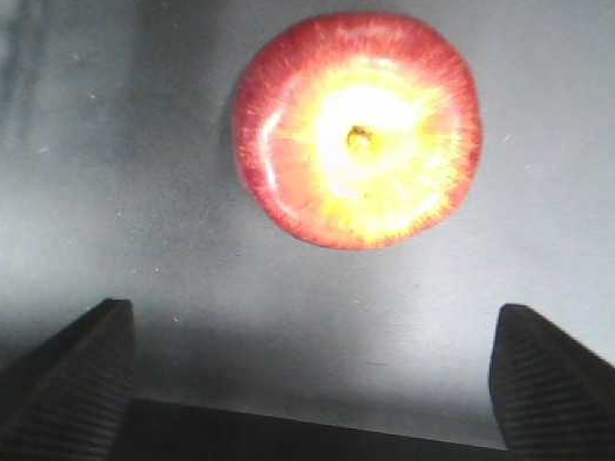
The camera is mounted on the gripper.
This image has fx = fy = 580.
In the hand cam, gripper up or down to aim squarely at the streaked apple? up
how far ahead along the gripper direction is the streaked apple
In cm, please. about 5.3 cm
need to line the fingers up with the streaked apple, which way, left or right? right
